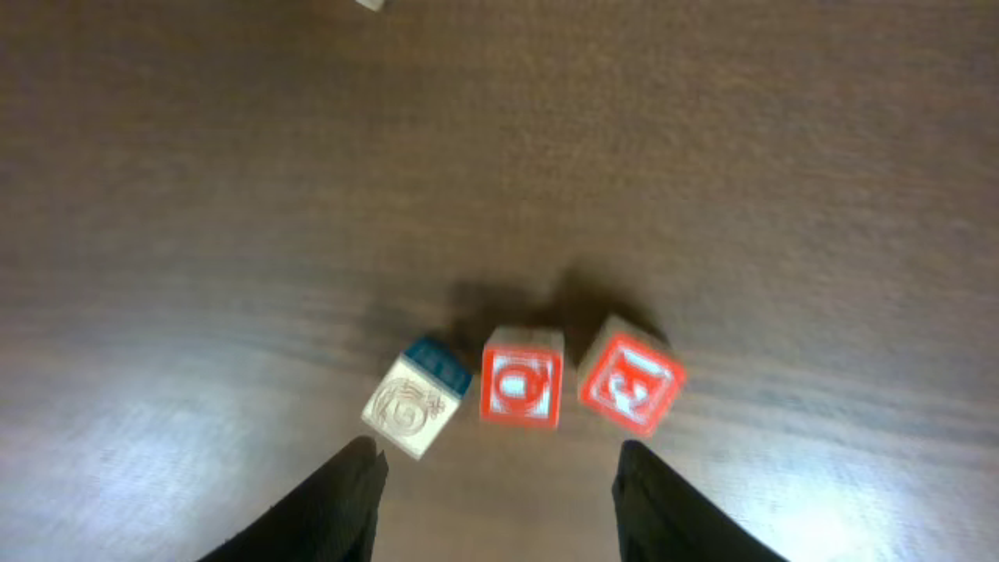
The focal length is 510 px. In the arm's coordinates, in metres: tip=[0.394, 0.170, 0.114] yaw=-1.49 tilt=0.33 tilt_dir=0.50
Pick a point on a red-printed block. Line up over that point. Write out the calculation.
Red-printed block: at (522, 358)
Where the gripper would land: (533, 339)
Offset right in the picture ≈ -0.003 m
Offset up in the picture ≈ -0.006 m
Picture right, in the arm's axes = (cos(yaw), sin(yaw)) = (cos(-1.49), sin(-1.49)) = (0.081, -0.997)
Picture up, in the arm's axes = (-sin(yaw), cos(yaw)) = (0.997, 0.081)
Move = offset right * picture right + offset up * picture up = -0.003 * (0.081, -0.997) + (-0.006) * (0.997, 0.081) = (-0.006, 0.003) m
Goal = tip + move = (0.394, 0.170) + (-0.006, 0.003) = (0.388, 0.173) m
Distance to move = sqrt((-0.006)^2 + 0.003^2) = 0.007 m
Lined up to begin with (within 0.02 m)? 0.007 < 0.02, so yes
